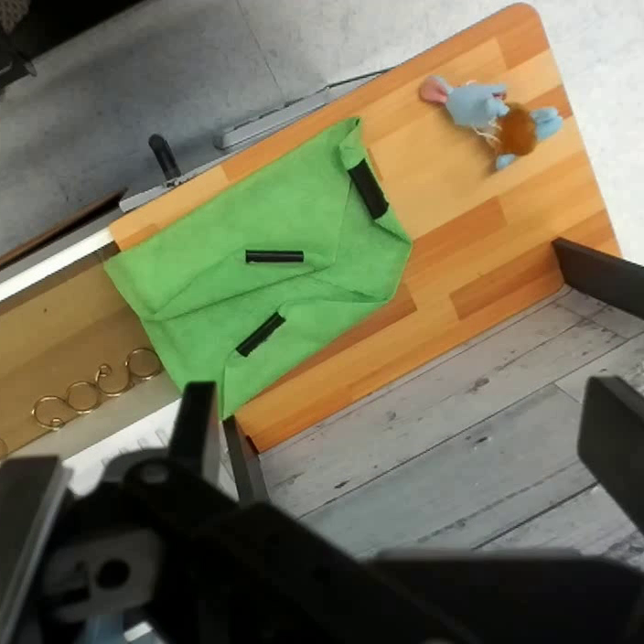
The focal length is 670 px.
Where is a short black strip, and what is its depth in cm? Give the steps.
Pixel: (275, 321)
Edge pixels: (239, 353), (280, 317)
Apparent size = √((280 - 239)² + (353 - 317)²) = 55 px
Physical size ≈ 4.7 cm
Distance = focal length · physical size / apparent size = 670 · 4.7 / 55 = 57.3 cm
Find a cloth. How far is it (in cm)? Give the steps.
Pixel: (202, 295)
Edge pixels: (154, 346), (370, 216)
Apparent size = √((370 - 154)² + (346 - 216)²) = 252 px
Physical size ≈ 22.0 cm
Distance = focal length · physical size / apparent size = 670 · 22.0 / 252 = 58.5 cm
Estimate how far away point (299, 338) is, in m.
0.570
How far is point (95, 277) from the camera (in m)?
0.649
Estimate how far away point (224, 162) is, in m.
0.556
